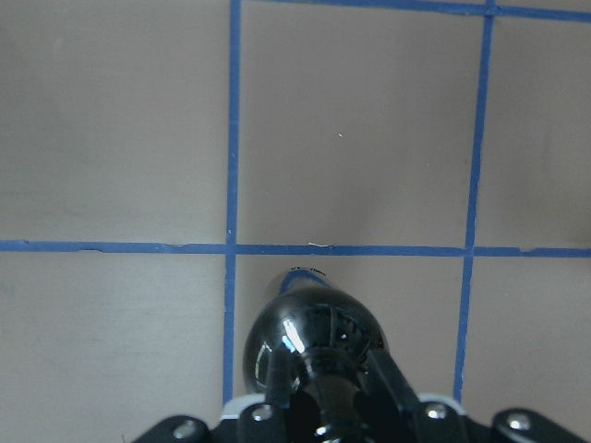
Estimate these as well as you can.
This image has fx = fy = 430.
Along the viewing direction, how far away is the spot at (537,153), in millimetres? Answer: 434 millimetres from the camera.
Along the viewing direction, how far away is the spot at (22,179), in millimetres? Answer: 396 millimetres from the camera.
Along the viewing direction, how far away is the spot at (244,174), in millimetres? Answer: 412 millimetres from the camera.
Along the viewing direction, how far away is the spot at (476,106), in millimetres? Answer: 424 millimetres from the camera.
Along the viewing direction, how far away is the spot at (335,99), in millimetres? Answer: 412 millimetres from the camera.
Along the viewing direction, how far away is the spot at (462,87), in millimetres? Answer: 420 millimetres from the camera.
